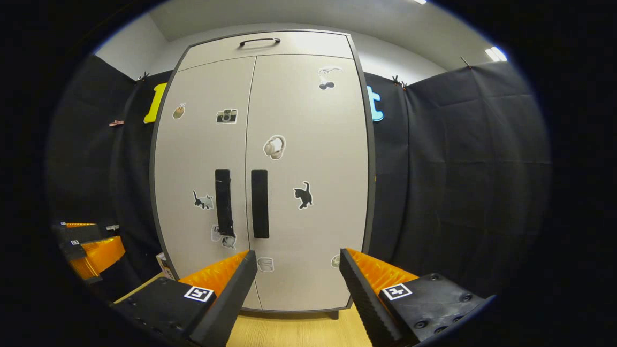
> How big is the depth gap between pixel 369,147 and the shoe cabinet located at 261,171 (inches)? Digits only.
1.9
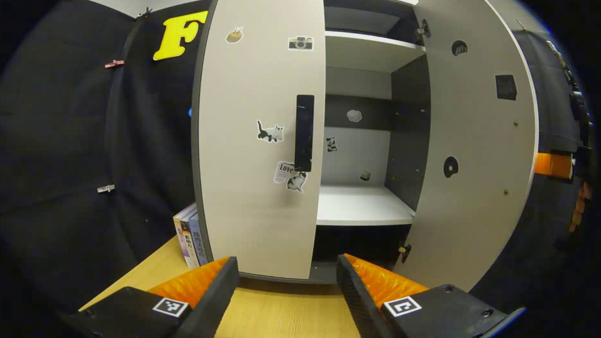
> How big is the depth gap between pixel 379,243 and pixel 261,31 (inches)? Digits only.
10.6
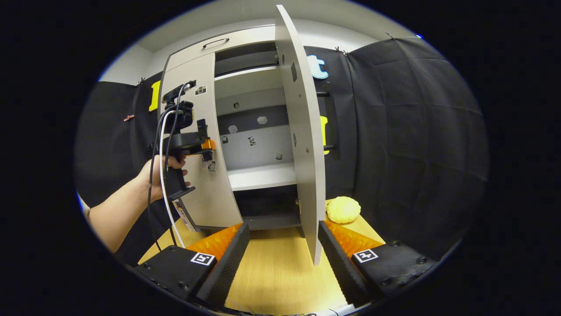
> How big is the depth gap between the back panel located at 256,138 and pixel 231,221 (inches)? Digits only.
8.8
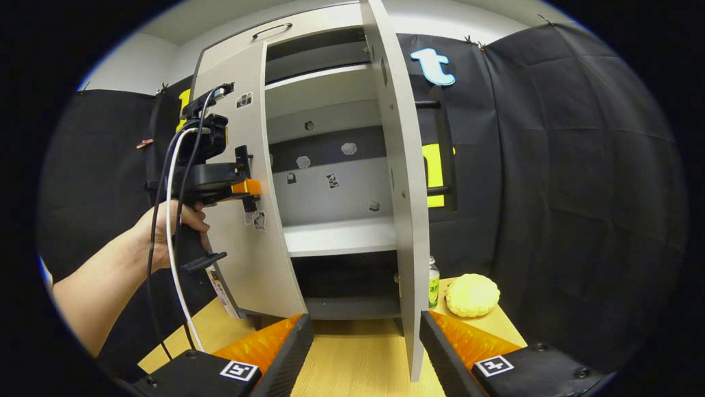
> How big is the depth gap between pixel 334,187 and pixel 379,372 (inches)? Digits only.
14.9
